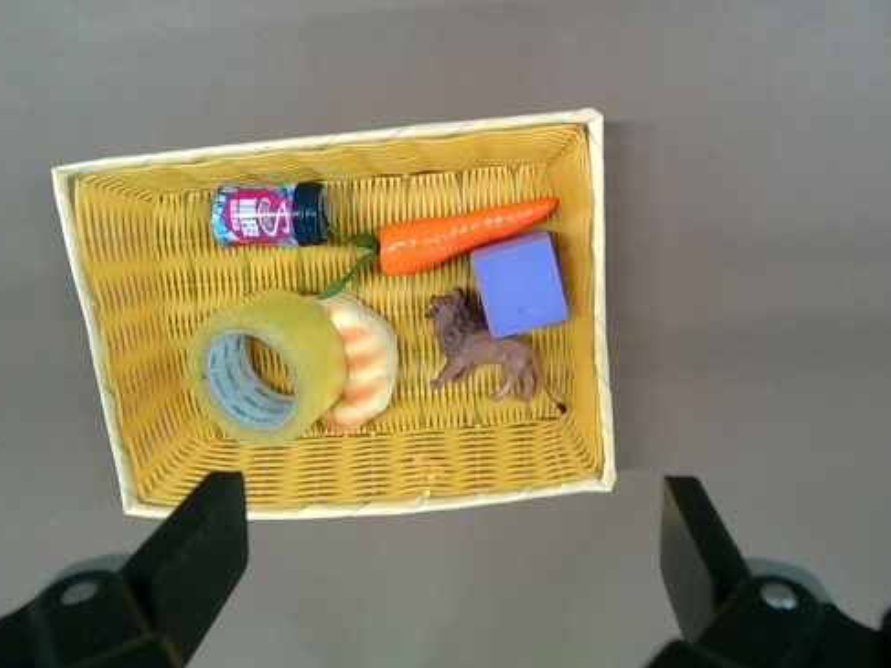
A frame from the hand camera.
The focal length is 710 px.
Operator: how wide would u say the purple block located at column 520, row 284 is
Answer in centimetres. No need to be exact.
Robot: 6 cm.
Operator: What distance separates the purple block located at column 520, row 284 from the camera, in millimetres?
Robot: 515 mm.
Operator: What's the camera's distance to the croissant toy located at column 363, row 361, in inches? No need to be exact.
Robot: 22 in.
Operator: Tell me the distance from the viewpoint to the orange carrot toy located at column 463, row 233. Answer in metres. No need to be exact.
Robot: 0.54 m.
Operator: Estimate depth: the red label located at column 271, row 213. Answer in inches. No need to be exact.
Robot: 20 in.
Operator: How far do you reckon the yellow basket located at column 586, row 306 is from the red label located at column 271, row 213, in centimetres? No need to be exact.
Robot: 24 cm.
